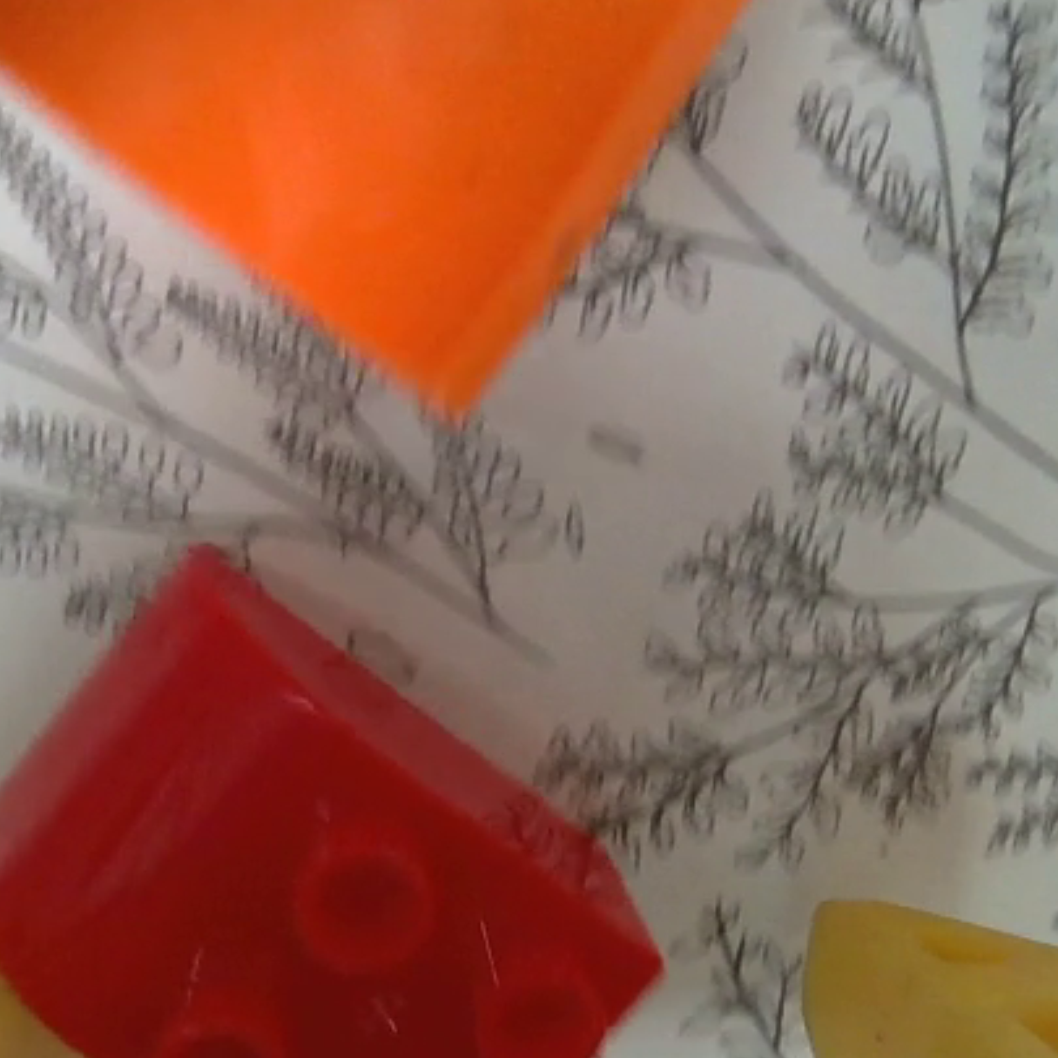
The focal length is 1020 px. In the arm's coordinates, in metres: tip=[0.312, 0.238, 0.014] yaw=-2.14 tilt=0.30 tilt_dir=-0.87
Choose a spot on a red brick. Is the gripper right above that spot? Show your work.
Red brick: at (309, 920)
Spot straight below the gripper: (459, 954)
Offset right in the image ~ -0.012 m
Offset up in the image ~ 0.016 m
Image right, in the arm's axes = (cos(yaw), sin(yaw)) = (cos(-2.14), sin(-2.14)) = (-0.539, -0.842)
Image up, in the arm's axes = (-sin(yaw), cos(yaw)) = (0.842, -0.539)
Move = offset right * image right + offset up * image up = -0.012 * (-0.539, -0.842) + 0.016 * (0.842, -0.539) = (0.020, 0.001) m
Goal = tip + move = (0.312, 0.238) + (0.020, 0.001) = (0.332, 0.239) m
Length of the move = sqrt(0.020**2 + 0.001**2) = 0.02002 m
Lined up (within 0.02 m)? 0.02002 >= 0.02, so no
